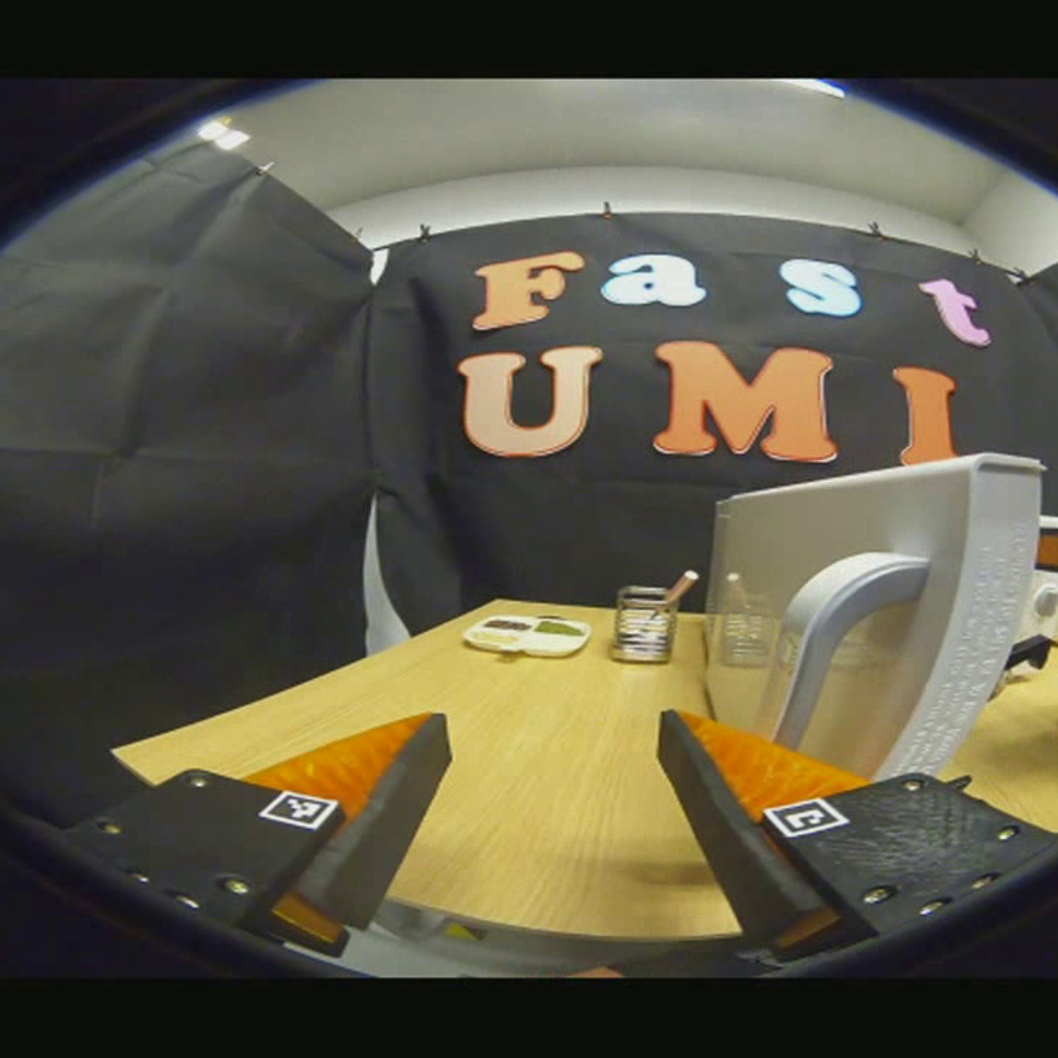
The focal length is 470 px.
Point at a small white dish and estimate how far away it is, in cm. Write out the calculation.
Location: (528, 635)
Endpoints: (463, 635), (589, 638)
Apparent span = sqrt((589 - 463)**2 + (638 - 635)**2) = 126 px
True span ~ 17.1 cm
Distance = focal length * true span / apparent span = 470 * 17.1 / 126 = 63.8 cm
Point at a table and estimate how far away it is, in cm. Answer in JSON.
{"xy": [550, 822], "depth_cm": 23.8}
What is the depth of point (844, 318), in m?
0.78
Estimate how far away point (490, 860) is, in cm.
19.8
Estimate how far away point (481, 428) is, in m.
1.04
